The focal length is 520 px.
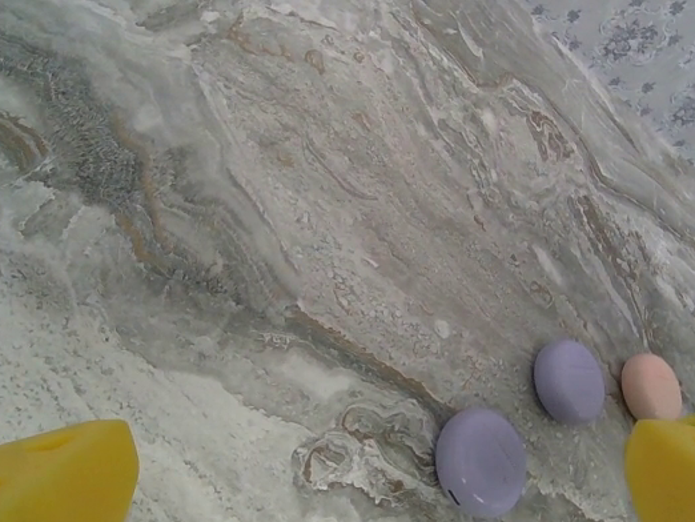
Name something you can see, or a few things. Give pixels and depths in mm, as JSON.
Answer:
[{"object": "lavender case", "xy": [479, 461], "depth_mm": 243}, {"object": "pink case", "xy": [651, 386], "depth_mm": 336}]

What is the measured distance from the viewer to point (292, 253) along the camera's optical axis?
0.806 ft

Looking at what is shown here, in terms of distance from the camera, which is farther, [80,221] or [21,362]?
[80,221]

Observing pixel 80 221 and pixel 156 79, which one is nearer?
pixel 80 221

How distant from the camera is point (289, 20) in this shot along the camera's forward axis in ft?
0.973

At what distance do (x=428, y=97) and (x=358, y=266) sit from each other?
0.143 m

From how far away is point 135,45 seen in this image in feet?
0.779

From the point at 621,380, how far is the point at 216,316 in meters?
0.279

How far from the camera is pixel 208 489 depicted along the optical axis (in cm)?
19.3

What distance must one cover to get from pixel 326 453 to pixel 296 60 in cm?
20.5

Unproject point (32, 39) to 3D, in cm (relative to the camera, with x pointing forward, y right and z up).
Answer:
(21.3, -12.8, 9.0)

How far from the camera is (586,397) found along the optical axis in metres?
0.303

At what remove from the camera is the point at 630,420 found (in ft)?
1.127

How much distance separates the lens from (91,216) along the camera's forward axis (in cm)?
20.3

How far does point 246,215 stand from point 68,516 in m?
0.173

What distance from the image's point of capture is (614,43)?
508mm

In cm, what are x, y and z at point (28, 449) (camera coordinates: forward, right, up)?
(7.9, -4.8, -2.8)

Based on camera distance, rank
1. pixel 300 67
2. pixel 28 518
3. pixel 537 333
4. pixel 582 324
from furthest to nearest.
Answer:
pixel 582 324 > pixel 537 333 > pixel 300 67 > pixel 28 518
